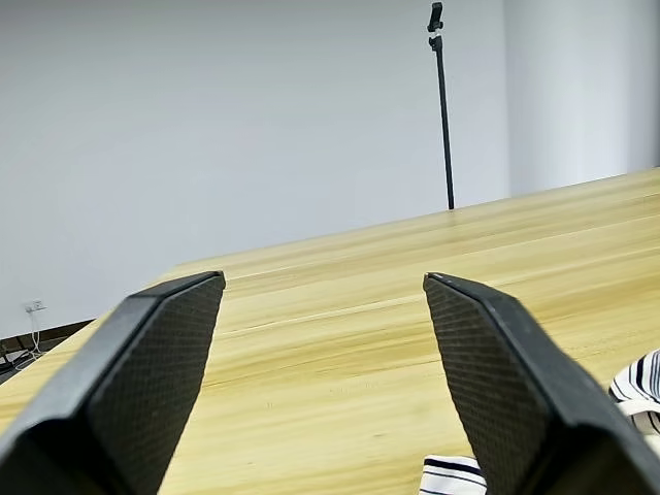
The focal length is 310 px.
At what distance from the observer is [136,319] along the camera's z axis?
6.3 centimetres

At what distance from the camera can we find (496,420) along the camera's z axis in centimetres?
6.2

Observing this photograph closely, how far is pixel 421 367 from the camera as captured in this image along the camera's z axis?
293 millimetres

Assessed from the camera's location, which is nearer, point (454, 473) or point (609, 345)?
point (454, 473)

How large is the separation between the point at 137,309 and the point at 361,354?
0.287 metres

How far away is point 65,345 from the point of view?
19.62 inches

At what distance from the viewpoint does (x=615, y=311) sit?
31.5 cm

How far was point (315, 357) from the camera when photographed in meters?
0.341

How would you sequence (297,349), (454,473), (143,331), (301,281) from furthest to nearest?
(301,281)
(297,349)
(454,473)
(143,331)

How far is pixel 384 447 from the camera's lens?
0.222 m

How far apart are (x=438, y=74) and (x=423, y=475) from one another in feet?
3.656

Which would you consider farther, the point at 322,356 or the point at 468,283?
the point at 322,356

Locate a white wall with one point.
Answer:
(207, 104)

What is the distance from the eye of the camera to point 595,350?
0.271 m

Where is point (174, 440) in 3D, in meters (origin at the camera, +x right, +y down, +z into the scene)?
(-0.036, 0.041, 0.072)

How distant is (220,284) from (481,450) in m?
0.083

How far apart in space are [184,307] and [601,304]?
41.4 cm

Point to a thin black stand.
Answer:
[443, 104]

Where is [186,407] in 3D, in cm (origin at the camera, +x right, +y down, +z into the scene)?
(-3.6, 3.6, 7.8)
